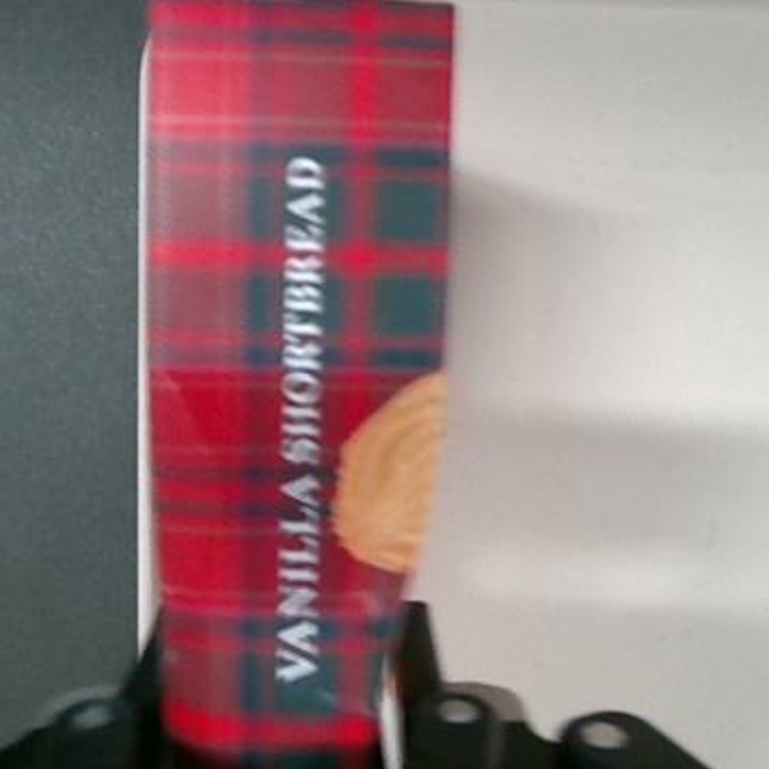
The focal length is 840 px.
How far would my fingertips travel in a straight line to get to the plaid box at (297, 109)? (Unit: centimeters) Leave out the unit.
10.4

